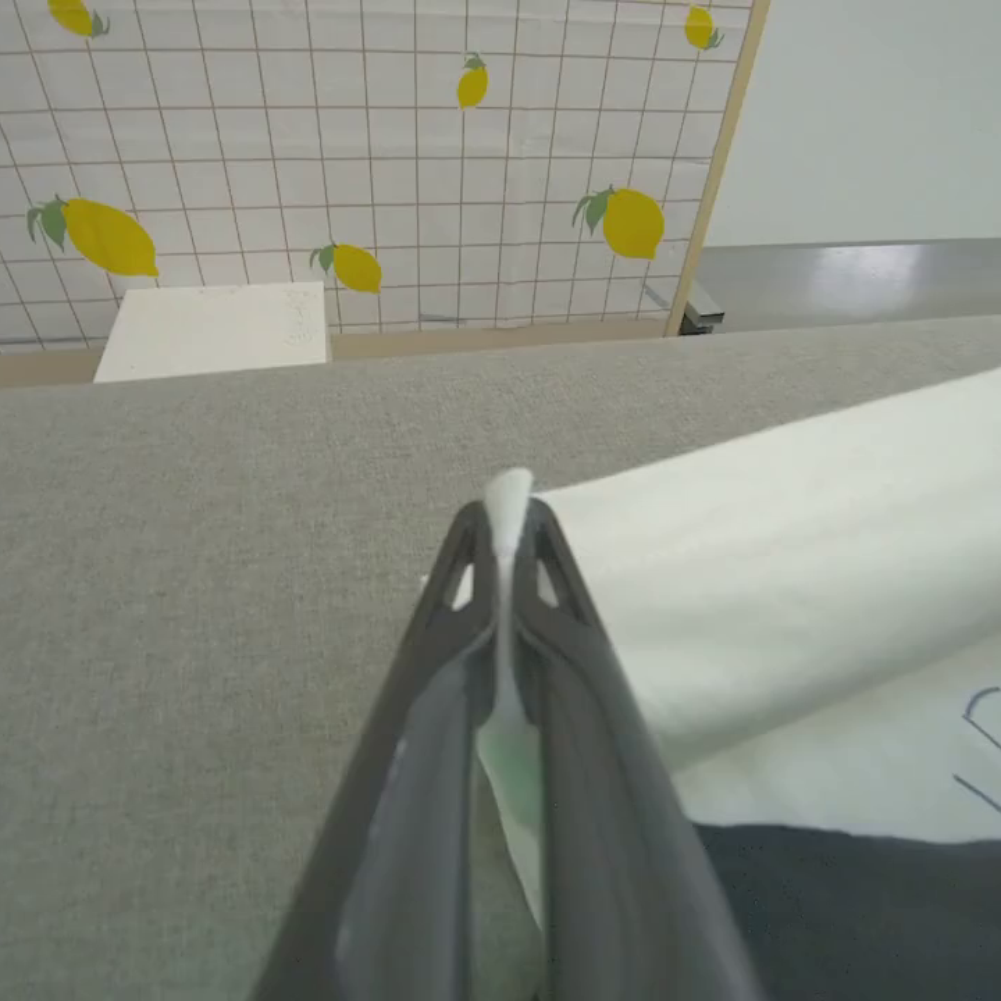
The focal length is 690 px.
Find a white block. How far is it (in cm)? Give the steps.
Pixel: (212, 331)
Edge pixels: (109, 337), (325, 319)
Size in pixels = sqrt((325 - 109)^2 + (337 - 319)^2) = 217 px
Real size: about 22.7 cm
Distance = focal length * real size / size in pixels = 690 * 22.7 / 217 = 72.2 cm
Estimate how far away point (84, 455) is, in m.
0.284
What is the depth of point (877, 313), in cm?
112.6
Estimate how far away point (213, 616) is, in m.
0.223
